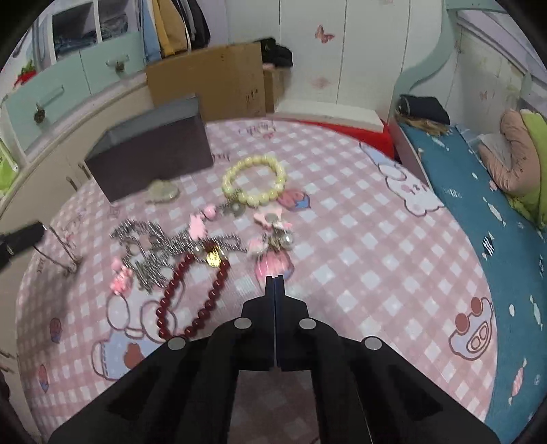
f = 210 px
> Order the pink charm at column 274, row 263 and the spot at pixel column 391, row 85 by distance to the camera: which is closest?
the pink charm at column 274, row 263
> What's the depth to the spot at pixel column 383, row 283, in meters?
0.131 meters
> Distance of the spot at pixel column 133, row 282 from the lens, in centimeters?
13.9 centimeters
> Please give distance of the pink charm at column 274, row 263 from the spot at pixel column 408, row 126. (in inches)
49.4 inches
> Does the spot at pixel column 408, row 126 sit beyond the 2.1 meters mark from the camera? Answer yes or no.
no
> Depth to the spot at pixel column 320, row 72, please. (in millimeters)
1069 millimeters
